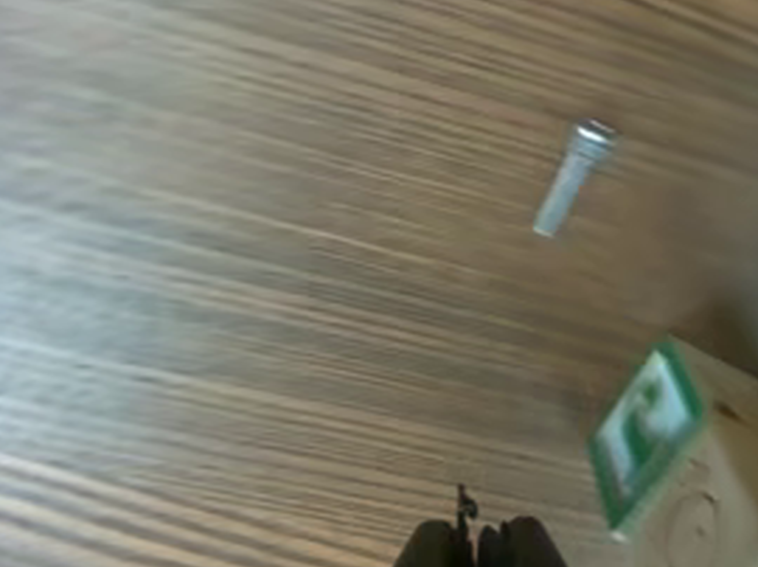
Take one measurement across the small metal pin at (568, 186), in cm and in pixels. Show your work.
Physical size ≈ 2.2 cm
Endpoints: (545, 233), (599, 125)
Size in pixels = √((599 − 545)² + (233 − 125)²) = 121 px
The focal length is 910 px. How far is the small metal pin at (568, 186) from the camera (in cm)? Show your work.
Distance from the camera = focal length × physical size / size in pixels = 910 × 2.2 / 121 = 16.5 cm
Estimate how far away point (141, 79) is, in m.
0.156
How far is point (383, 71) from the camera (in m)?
0.158
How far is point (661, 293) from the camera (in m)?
0.176
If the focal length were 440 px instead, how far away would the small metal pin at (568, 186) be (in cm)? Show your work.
Distance from the camera = focal length × physical size / size in pixels = 440 × 2.2 / 121 = 8.0 cm
